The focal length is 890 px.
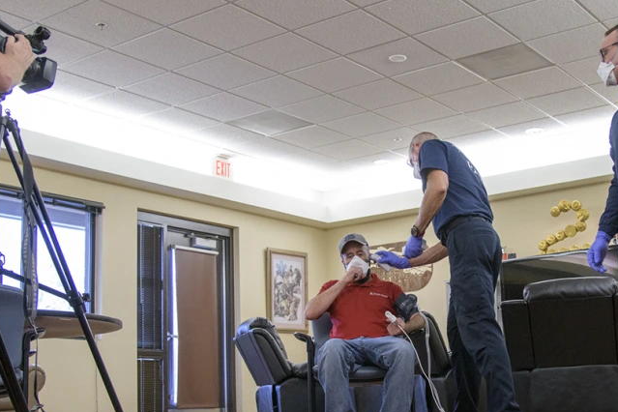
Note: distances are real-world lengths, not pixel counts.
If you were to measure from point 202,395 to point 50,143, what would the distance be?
10.5 feet

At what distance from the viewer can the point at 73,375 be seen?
7.93 metres

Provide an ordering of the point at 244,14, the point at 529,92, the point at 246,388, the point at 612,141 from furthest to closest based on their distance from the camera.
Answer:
the point at 246,388, the point at 529,92, the point at 244,14, the point at 612,141

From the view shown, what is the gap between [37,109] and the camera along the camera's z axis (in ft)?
24.8

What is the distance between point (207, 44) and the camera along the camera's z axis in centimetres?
647

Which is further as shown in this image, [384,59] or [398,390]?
[384,59]

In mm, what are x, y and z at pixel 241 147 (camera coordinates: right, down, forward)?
(-710, -612, 9263)

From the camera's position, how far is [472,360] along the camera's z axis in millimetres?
3821

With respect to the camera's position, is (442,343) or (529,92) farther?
(529,92)

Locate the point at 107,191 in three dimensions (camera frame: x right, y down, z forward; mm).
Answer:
(-1931, -144, 8451)

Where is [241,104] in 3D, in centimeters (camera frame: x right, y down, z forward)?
(-60, -90, 786)

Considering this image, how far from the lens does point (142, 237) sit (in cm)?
885

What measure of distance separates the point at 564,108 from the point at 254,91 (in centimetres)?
294

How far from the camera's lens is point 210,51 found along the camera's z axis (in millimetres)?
6619

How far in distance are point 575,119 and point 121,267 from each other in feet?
15.1

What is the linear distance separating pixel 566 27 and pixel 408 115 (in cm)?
215

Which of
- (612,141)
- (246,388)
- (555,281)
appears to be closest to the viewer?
(612,141)

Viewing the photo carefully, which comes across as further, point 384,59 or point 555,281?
point 384,59

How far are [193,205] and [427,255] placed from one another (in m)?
5.65

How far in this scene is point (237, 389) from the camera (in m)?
9.51

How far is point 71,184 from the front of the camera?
8.08 m

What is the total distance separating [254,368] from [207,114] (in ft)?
10.6

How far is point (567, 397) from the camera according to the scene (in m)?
4.70
